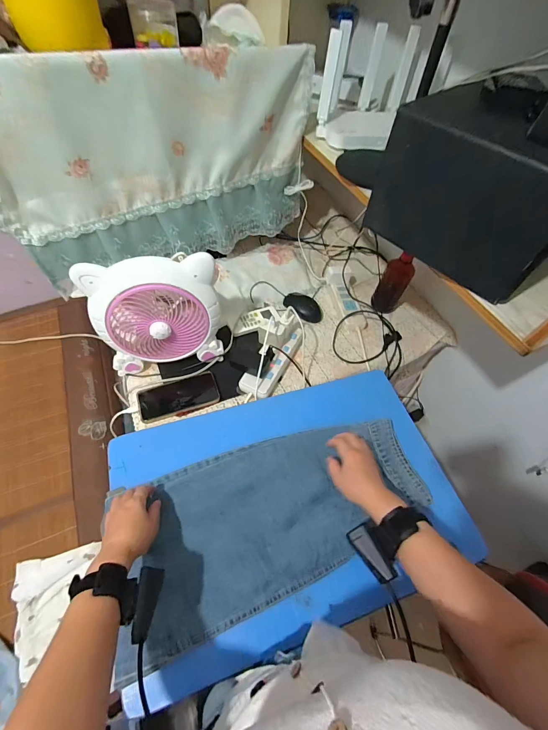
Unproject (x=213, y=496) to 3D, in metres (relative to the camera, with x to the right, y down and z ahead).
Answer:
(-0.104, 0.226, 0.550)

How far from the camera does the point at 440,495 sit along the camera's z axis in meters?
0.586

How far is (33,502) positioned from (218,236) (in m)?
0.830

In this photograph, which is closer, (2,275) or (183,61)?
(183,61)

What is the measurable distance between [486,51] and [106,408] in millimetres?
1210

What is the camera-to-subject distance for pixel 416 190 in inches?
17.82

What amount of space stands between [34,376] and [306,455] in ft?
3.047

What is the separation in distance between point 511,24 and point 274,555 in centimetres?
90.4

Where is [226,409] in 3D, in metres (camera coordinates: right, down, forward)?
(-0.100, 0.093, 0.681)

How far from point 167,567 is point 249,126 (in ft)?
2.698

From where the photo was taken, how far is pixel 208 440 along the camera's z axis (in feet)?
2.152

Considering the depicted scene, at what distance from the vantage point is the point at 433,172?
427 millimetres

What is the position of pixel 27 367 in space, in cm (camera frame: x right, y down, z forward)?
(-78.5, 0.9, 102.3)

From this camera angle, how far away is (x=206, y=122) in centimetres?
62.5

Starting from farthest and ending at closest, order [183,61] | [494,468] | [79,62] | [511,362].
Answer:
[494,468], [511,362], [183,61], [79,62]

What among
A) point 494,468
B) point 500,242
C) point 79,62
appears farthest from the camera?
point 494,468

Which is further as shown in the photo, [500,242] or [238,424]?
[238,424]

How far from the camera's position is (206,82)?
58.0 cm

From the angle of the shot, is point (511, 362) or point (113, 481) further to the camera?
point (511, 362)

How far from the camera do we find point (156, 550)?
50.3 cm

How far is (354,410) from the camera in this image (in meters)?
0.690

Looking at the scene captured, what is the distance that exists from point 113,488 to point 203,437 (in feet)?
0.588

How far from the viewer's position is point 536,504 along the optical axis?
29.69 inches
